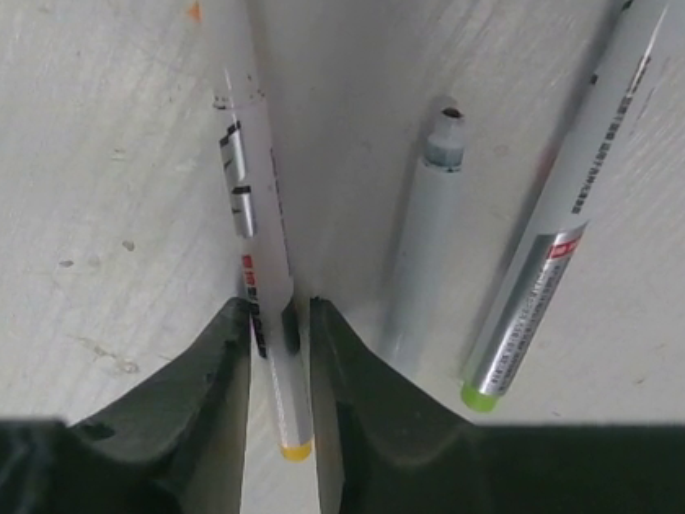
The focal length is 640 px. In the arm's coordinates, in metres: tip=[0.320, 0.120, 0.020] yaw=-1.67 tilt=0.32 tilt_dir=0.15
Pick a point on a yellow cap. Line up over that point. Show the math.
Yellow cap: pixel (292, 452)
Spot straight below the gripper: (280, 311)
Offset right in the image ≈ 0.004 m
Offset up in the image ≈ -0.043 m
Image right, in the arm's axes = (cos(yaw), sin(yaw)) = (cos(-1.67), sin(-1.67)) = (-0.099, -0.995)
Image up, in the arm's axes = (-sin(yaw), cos(yaw)) = (0.995, -0.099)
Move = offset right × image right + offset up × image up = 0.004 × (-0.099, -0.995) + (-0.043) × (0.995, -0.099) = (-0.043, 0.000) m
Target = tip + move = (0.320, 0.120) + (-0.043, 0.000) = (0.277, 0.120) m
Distance to move = √((-0.043)² + 0.000²) = 0.043 m
Already lined up (within 0.02 m)? 0.043 ≥ 0.02, so no
